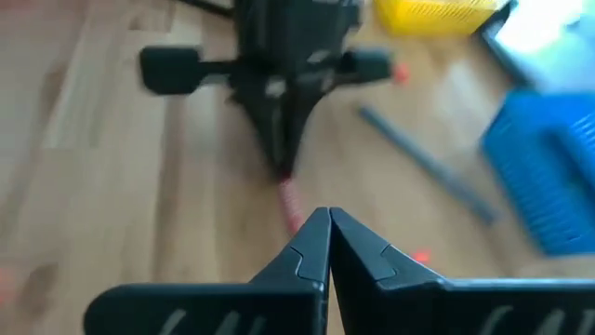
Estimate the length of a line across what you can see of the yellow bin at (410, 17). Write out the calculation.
Actual size ~ 14.2 cm
Edges: (379, 17), (488, 17)
Size in pixels = 488 - 379 = 109 px
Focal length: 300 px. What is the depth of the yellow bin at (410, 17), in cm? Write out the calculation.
Depth = focal length * actual size / size in pixels = 300 * 14.2 / 109 = 39.1 cm
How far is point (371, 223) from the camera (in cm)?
24.5
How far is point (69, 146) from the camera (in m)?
0.237
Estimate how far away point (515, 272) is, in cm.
24.3
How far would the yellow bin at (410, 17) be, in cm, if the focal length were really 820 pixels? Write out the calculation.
Depth = focal length * actual size / size in pixels = 820 * 14.2 / 109 = 106.8 cm
